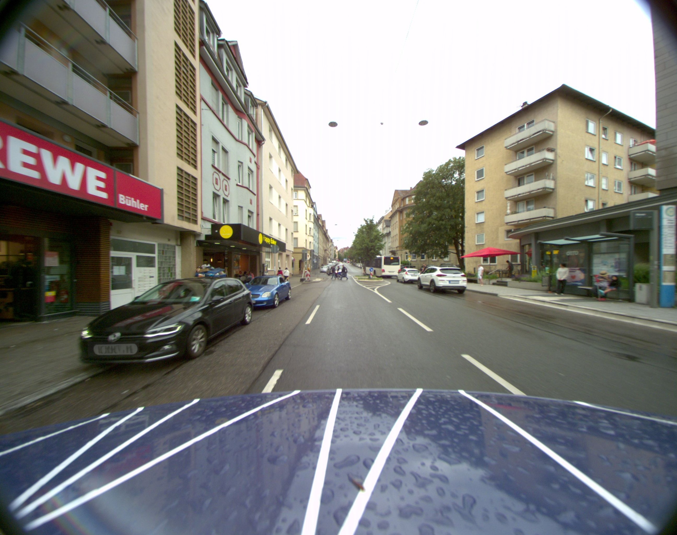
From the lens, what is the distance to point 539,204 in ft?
78.5

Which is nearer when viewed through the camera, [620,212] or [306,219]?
[620,212]

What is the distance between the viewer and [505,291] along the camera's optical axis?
14.4 meters

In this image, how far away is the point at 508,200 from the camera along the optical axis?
26.7 m

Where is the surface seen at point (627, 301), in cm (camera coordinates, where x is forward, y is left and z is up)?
(926, -1121, -120)

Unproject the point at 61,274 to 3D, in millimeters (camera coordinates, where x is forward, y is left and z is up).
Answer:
(7322, 8563, -131)

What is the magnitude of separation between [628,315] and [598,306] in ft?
5.58

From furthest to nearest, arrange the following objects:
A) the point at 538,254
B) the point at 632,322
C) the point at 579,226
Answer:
the point at 538,254, the point at 579,226, the point at 632,322

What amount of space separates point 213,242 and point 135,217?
14.5 ft

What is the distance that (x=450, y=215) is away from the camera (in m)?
35.1

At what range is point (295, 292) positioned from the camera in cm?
1699

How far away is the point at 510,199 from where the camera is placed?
83.5 feet

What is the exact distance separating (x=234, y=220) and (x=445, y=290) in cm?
1427

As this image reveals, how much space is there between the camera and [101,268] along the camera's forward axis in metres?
7.56

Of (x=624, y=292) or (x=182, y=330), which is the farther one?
(x=624, y=292)

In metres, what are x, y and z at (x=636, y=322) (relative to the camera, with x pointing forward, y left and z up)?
(6.82, -8.51, -1.51)

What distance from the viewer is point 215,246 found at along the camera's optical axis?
45.5 feet

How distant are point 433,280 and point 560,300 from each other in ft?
18.0

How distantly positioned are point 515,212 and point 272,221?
26.2 meters

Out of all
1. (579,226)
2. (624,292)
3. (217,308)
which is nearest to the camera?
(217,308)

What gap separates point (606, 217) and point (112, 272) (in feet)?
77.8

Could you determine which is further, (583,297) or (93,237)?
(583,297)

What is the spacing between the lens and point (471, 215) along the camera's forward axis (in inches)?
1224
